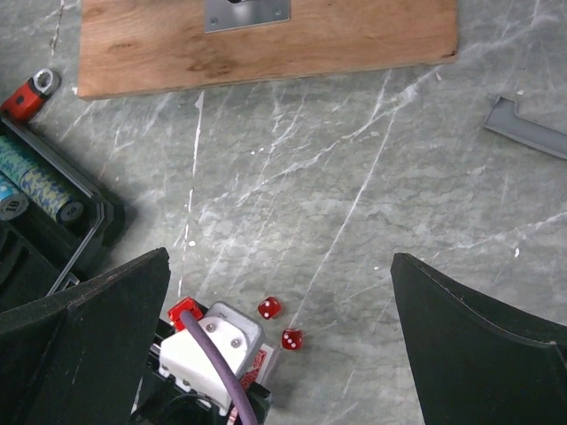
how far is it the spot at pixel (109, 234) to the spot at pixel (118, 381)
I need it in metres. Digits only.
=> 0.358
What's the distance from my viewpoint to the spot at pixel (500, 169), in metres? Digits only.
=> 0.360
How far do you reckon the spot at pixel (404, 51) is from the spot at pixel (107, 228), in metres? Digits only.
=> 0.365
For the log: distance between the spot at pixel (4, 365) and the spot at pixel (500, 169), in metres? Digits only.
=> 0.395
Would you say the spot at pixel (404, 51) is behind the spot at pixel (4, 365), depth-wise, from the camera's view?
=> Yes
how far away is the spot at pixel (107, 228) from the camera in this shot
I need it in metres. Digits only.
=> 0.424
